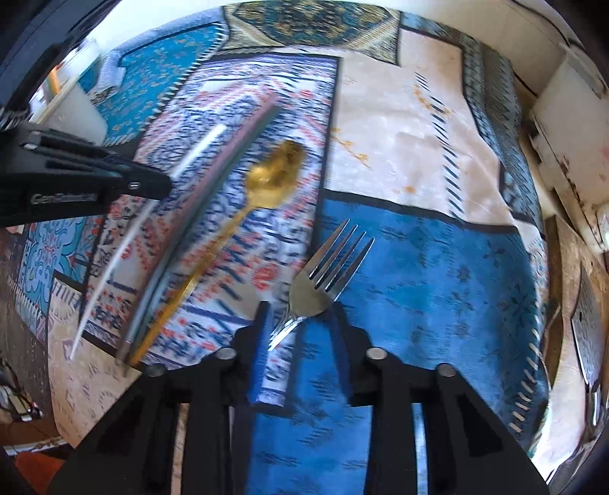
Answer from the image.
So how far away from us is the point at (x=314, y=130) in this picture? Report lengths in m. Depth: 0.161 m.
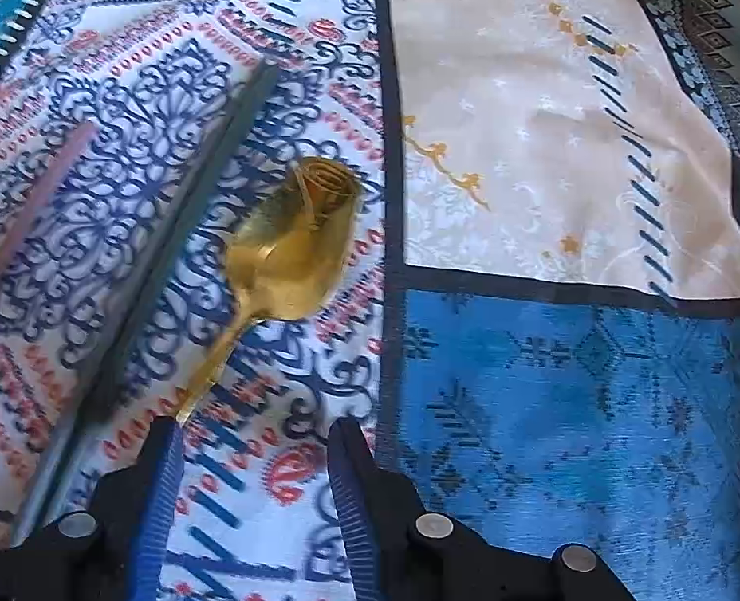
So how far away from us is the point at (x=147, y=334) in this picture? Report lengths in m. Depth: 0.129 m.
